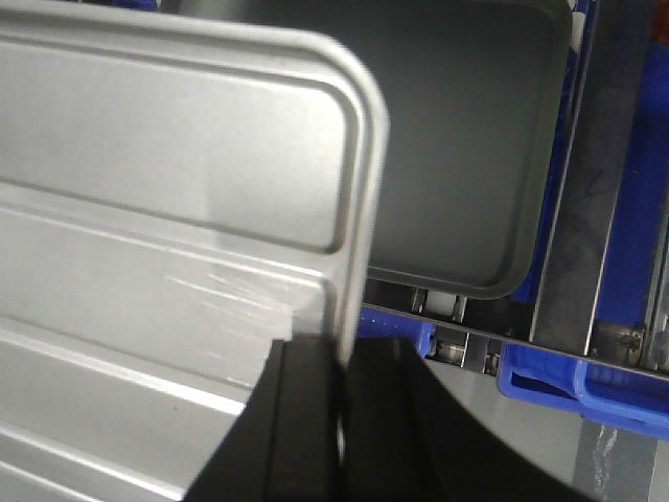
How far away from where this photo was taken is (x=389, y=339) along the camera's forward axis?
114mm

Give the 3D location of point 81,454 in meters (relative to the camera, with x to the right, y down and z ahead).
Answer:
(-0.087, 0.076, 0.179)

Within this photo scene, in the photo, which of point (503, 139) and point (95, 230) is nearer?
point (95, 230)

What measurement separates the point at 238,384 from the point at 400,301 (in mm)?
243

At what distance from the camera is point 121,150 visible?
0.157m

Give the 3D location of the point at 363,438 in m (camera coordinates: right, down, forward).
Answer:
(0.005, 0.032, 0.081)

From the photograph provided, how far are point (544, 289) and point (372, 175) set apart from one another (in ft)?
0.865

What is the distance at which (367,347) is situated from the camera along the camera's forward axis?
0.109m

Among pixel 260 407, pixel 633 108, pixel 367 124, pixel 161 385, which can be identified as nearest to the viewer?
pixel 260 407

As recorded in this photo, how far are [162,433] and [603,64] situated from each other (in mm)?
373

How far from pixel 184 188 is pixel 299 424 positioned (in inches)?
3.57

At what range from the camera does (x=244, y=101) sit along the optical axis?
142 millimetres

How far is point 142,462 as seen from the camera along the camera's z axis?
17.2cm

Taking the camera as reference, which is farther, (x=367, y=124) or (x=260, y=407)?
(x=367, y=124)

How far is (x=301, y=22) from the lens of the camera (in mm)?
452

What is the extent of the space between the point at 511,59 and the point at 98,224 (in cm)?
33.6

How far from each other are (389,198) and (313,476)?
1.097ft

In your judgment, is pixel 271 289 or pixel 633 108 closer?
pixel 271 289

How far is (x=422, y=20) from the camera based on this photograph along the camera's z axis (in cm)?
41.5

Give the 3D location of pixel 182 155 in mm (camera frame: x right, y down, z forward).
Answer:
(-44, -23, 151)

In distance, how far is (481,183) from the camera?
37.8 centimetres

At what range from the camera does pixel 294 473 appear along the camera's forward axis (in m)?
0.071

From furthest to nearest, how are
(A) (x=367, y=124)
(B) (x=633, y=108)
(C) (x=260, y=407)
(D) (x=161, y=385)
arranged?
(B) (x=633, y=108) > (D) (x=161, y=385) > (A) (x=367, y=124) > (C) (x=260, y=407)
